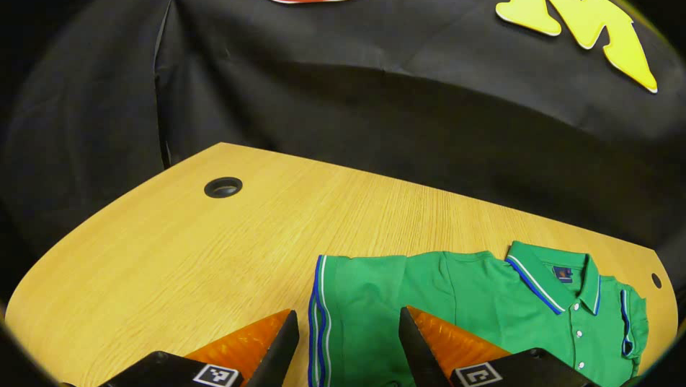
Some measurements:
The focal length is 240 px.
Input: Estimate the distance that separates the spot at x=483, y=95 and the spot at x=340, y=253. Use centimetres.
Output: Measured in 3D, the distance from the spot at x=483, y=95 to the spot at x=340, y=253 is 30 centimeters.
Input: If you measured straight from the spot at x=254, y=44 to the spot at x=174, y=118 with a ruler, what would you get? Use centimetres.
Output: The spot at x=174, y=118 lies at a distance from the spot at x=254, y=44 of about 30 centimeters.
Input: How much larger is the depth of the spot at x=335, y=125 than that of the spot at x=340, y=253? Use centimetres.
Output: Relative to the camera, the spot at x=335, y=125 is deeper than the spot at x=340, y=253 by 15 centimeters.
